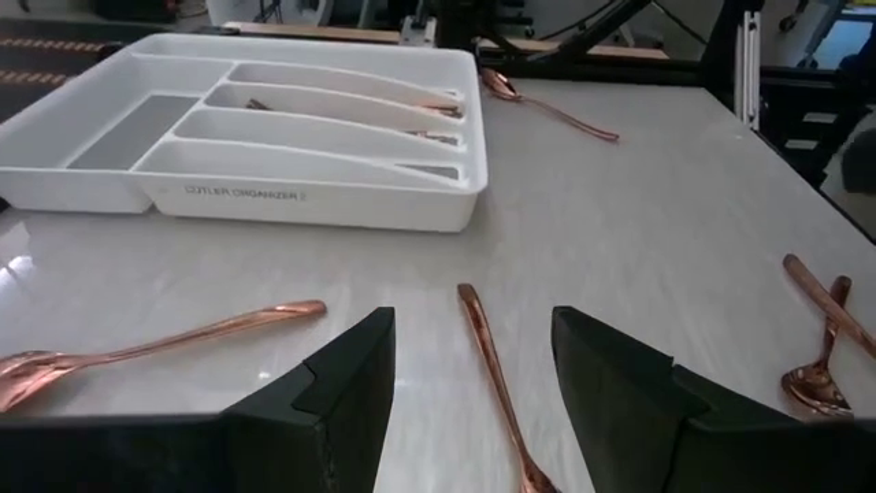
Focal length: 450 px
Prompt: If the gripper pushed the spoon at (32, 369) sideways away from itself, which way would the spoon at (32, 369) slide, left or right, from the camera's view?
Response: left

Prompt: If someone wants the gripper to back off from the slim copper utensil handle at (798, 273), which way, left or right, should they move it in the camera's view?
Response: left

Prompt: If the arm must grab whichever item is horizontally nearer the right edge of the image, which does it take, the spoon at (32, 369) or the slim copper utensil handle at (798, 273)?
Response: the slim copper utensil handle

